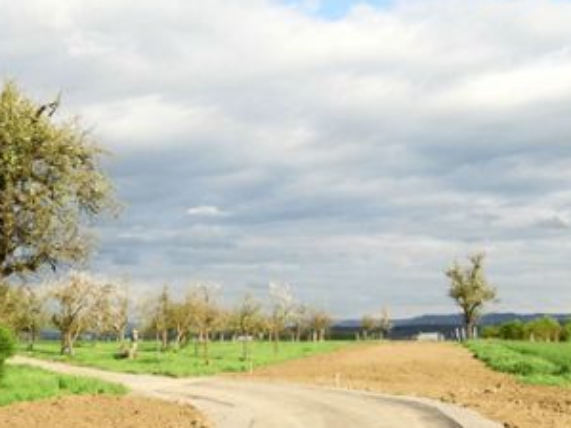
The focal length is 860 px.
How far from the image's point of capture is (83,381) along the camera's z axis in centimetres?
3625

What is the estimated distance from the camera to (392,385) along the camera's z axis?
1512 inches

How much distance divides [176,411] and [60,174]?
15.3 meters

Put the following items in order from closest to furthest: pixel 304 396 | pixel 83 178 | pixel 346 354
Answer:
pixel 304 396, pixel 83 178, pixel 346 354

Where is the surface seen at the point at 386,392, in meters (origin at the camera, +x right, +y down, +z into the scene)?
(3.95, 6.93, 32.95)

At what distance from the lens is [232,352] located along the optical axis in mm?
79406

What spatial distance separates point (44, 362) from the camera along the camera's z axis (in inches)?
2581

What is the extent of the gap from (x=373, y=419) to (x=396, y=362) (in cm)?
3388

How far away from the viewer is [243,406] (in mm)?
29770

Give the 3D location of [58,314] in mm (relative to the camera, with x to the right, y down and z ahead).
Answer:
(-20218, 8991, 78062)

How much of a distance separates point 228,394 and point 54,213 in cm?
1136

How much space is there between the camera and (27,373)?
39563 millimetres

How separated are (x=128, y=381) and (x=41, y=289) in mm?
30837

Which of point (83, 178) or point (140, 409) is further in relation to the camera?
point (83, 178)

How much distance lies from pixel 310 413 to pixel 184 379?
782 inches

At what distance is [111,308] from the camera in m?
79.5

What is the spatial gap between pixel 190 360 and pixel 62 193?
28.1 metres

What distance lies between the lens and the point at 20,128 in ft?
122

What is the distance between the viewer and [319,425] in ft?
77.7

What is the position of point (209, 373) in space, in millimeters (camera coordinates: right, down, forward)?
(-4307, 9120, 49250)

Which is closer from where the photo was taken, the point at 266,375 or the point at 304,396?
the point at 304,396

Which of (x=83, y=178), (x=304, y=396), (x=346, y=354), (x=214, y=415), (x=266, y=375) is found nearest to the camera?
(x=214, y=415)
